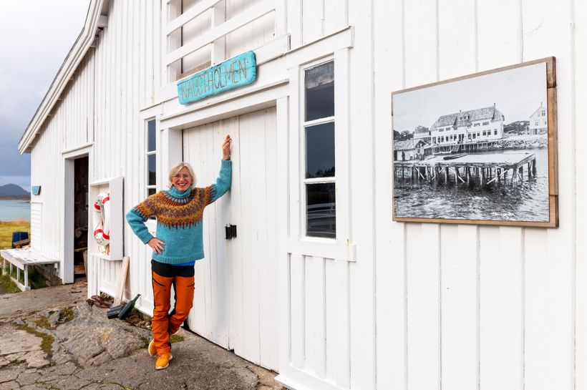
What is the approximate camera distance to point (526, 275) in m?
2.01

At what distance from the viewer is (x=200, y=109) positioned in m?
4.26

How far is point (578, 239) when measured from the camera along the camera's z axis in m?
1.85

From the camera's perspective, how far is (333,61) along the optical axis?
2.96m

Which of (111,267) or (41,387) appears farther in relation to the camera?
(111,267)

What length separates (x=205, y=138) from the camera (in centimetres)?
448

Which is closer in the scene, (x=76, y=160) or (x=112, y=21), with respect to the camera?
(x=112, y=21)

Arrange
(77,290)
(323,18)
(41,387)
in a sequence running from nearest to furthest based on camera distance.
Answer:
(323,18)
(41,387)
(77,290)

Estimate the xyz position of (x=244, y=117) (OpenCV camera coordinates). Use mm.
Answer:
(-455, -717, 3939)

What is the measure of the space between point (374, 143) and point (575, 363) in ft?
4.93

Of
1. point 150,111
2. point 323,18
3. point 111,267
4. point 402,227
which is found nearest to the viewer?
point 402,227

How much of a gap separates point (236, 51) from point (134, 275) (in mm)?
3190

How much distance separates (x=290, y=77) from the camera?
10.6 ft

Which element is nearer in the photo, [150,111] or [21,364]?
[21,364]

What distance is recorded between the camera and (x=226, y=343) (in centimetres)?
412

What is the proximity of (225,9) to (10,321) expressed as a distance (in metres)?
4.98

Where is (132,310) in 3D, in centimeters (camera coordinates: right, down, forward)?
(-202, 144, 532)

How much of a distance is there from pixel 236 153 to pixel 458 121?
2295 millimetres

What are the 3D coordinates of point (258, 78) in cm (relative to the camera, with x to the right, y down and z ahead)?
(-29, -97, 354)

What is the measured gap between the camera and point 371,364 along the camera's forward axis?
2676 millimetres

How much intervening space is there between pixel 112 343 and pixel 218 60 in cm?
298

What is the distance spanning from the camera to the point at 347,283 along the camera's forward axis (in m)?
2.83

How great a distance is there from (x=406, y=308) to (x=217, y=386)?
5.74 feet
